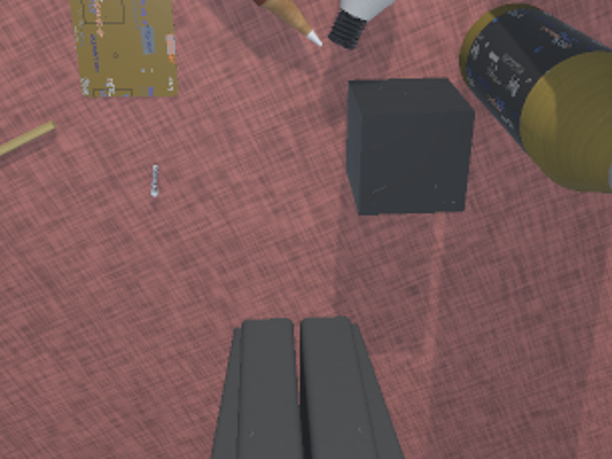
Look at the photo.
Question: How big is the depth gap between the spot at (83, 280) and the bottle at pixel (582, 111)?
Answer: From the viewpoint, the spot at (83, 280) is farther than the bottle at pixel (582, 111) by approximately 7.0 in.

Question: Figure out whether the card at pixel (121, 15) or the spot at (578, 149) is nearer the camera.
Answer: Depth-wise, of the spot at (578, 149) and the card at pixel (121, 15), the nearer is the spot at (578, 149).

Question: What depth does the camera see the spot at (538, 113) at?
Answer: The depth at the spot at (538, 113) is 11.2 in.

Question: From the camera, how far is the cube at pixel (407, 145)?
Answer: From the look of it, the cube at pixel (407, 145) is 13.8 in from the camera.

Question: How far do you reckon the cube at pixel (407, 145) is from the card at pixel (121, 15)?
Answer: The actual distance between the cube at pixel (407, 145) and the card at pixel (121, 15) is close to 6.6 in.

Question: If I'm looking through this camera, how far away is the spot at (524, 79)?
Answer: From the lens, the spot at (524, 79) is about 11.9 in away.

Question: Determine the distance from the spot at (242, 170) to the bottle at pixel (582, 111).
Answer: The distance of the spot at (242, 170) from the bottle at pixel (582, 111) is about 8.1 in.

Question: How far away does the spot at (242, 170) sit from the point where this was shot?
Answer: The camera sees the spot at (242, 170) at a depth of 16.3 in.

